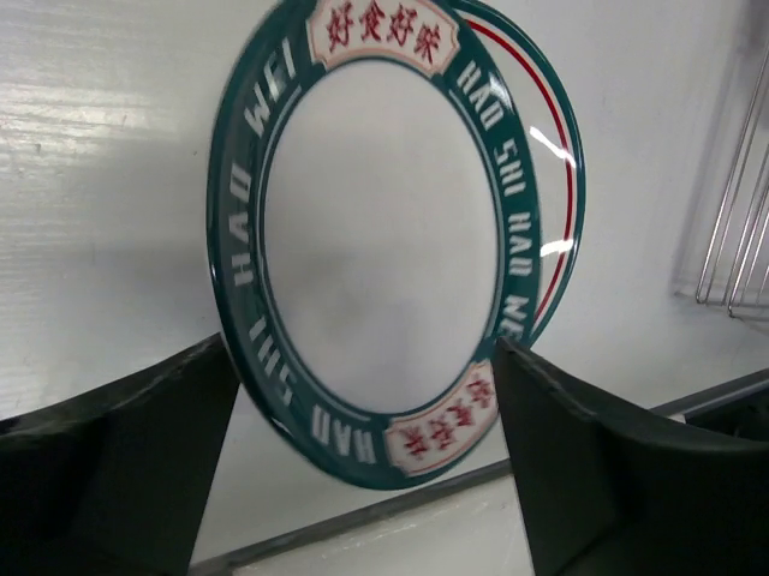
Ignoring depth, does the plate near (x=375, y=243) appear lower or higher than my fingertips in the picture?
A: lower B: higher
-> B
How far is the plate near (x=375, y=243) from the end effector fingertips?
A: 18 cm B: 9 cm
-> B
